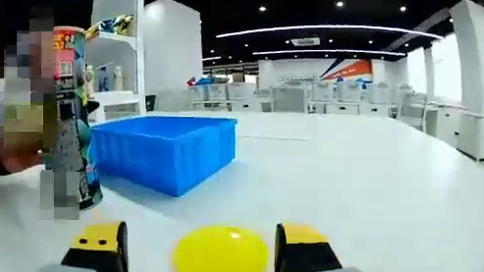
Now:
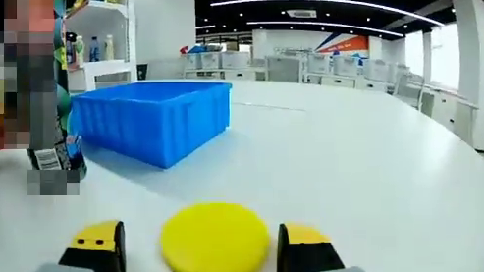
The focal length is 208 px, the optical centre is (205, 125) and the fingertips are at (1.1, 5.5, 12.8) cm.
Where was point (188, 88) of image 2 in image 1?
[196, 123]
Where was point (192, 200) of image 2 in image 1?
[202, 224]
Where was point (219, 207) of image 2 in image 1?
[227, 229]
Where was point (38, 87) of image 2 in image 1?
[57, 118]
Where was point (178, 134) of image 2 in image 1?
[187, 165]
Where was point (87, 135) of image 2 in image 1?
[103, 164]
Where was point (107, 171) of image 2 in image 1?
[122, 197]
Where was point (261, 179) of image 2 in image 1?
[265, 205]
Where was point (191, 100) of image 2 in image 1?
[200, 135]
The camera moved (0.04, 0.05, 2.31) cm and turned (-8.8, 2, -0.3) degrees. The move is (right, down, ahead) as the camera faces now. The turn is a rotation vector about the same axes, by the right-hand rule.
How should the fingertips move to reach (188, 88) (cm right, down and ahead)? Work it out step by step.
Match in image 1: (196, 123)
Lens distortion: small
Corrected for the turn = (196, 123) rotated by (8.8, -2, 0.3) degrees = (189, 91)
Shift in y = 91 - 88 = 3 px, too small to triangulate
Estimated depth ≈ 35.7 cm
Right of the camera = (x - centre x) · depth / focal length = (188 - 205) · 35.7 / 208 = -2.9 cm
Down from the camera = (y - centre y) · depth / focal length = (88 - 125) · 35.7 / 208 = -6.4 cm
Offset = (right, down, depth) - fingertips = (-2.9, -6.4, 35.7) - (1.1, 5.5, 12.8) = (-4.0, -11.9, 22.9) cm
Would closing now pinch that exact spot? no
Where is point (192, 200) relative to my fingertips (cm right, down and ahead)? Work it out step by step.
Match in image 1: (202, 224)
Lens distortion: too large to triangulate
Estimated depth ≈ 16.7 cm
Right of the camera ≈ -1.0 cm
Down from the camera ≈ 6.4 cm
Offset = (right, down, depth) - fingertips = (-1.0, 6.4, 16.7) - (1.1, 5.5, 12.8) = (-2.1, 0.9, 3.9) cm
Would closing now pinch that exact spot? no
